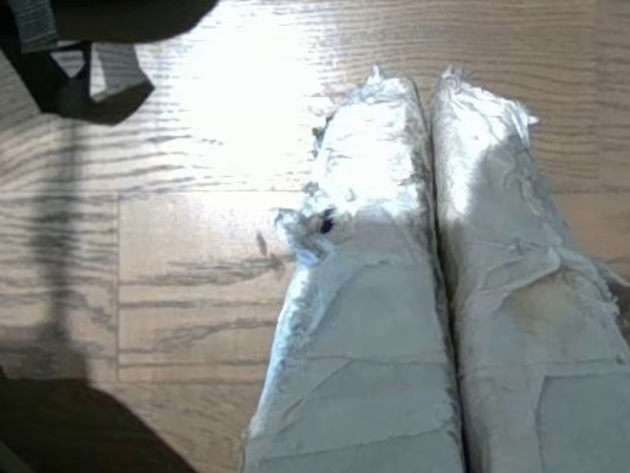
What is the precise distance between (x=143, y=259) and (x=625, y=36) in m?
0.366

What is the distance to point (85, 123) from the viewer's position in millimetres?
649

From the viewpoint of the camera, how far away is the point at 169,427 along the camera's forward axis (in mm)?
652

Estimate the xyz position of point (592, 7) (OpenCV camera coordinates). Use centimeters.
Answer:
(19.0, -15.7, 62.0)

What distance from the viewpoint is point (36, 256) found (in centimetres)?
65.5

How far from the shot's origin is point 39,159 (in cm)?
65.2

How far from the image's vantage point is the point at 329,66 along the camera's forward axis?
2.086 feet

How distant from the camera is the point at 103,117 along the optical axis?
2.127ft

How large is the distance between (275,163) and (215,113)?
5.5 centimetres

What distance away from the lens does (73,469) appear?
65.7 cm

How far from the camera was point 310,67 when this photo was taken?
0.637 metres

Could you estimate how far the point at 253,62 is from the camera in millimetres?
640

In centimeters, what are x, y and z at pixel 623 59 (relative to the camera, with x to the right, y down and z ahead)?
(21.1, -12.1, 61.9)

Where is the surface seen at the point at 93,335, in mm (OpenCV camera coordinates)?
(-154, 68, 654)
